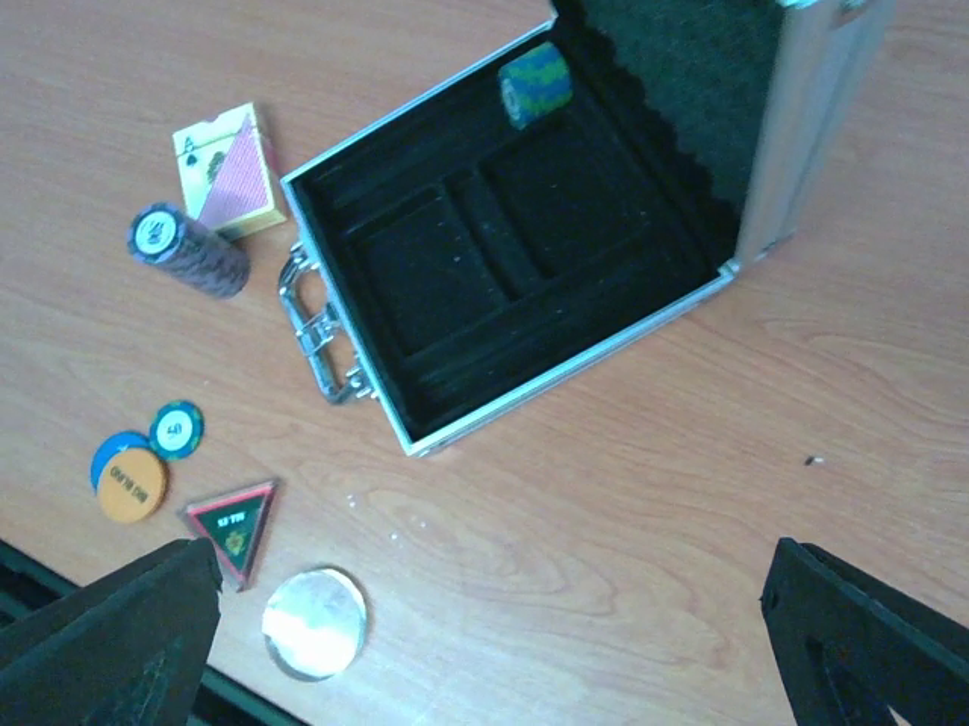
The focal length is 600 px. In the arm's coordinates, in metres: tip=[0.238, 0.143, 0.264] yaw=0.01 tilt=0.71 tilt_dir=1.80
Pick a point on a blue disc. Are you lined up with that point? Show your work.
Blue disc: at (179, 424)
Spot straight below the gripper: (573, 524)
Gap right in the image ≈ -0.260 m
Gap up in the image ≈ 0.061 m
Image right, in the arm's axes = (cos(yaw), sin(yaw)) = (cos(0.01), sin(0.01)) = (1.000, 0.010)
Image up, in the arm's axes = (-sin(yaw), cos(yaw)) = (-0.010, 1.000)
Move = gap right × image right + gap up × image up = -0.260 × (1.000, 0.010) + 0.061 × (-0.010, 1.000) = (-0.261, 0.058) m
New position = tip + move = (0.238, 0.143) + (-0.261, 0.058) = (-0.023, 0.201) m
Length of the move = √((-0.261)² + 0.058²) = 0.267 m
Lined up (within 0.02 m)? 0.267 ≥ 0.02, so no
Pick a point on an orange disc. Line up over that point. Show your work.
Orange disc: at (132, 483)
Spot straight below the gripper: (573, 524)
Gap right in the image ≈ -0.287 m
Gap up in the image ≈ 0.021 m
Image right, in the arm's axes = (cos(yaw), sin(yaw)) = (cos(0.01), sin(0.01)) = (1.000, 0.010)
Image up, in the arm's axes = (-sin(yaw), cos(yaw)) = (-0.010, 1.000)
Move = gap right × image right + gap up × image up = -0.287 × (1.000, 0.010) + 0.021 × (-0.010, 1.000) = (-0.287, 0.018) m
New position = tip + move = (0.238, 0.143) + (-0.287, 0.018) = (-0.049, 0.161) m
Length of the move = √((-0.287)² + 0.018²) = 0.288 m
Lined up to begin with (within 0.02 m)? 0.288 ≥ 0.02, so no
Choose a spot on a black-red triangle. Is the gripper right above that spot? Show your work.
Black-red triangle: at (230, 518)
Spot straight below the gripper: (573, 524)
Gap right in the image ≈ -0.215 m
Gap up in the image ≈ 0.000 m
Image right, in the arm's axes = (cos(yaw), sin(yaw)) = (cos(0.01), sin(0.01)) = (1.000, 0.010)
Image up, in the arm's axes = (-sin(yaw), cos(yaw)) = (-0.010, 1.000)
Move = gap right × image right + gap up × image up = -0.215 × (1.000, 0.010) + 0.000 × (-0.010, 1.000) = (-0.215, -0.002) m
New position = tip + move = (0.238, 0.143) + (-0.215, -0.002) = (0.023, 0.141) m
Length of the move = √((-0.215)² + (-0.002)²) = 0.215 m
Lined up (within 0.02 m)? 0.215 ≥ 0.02, so no
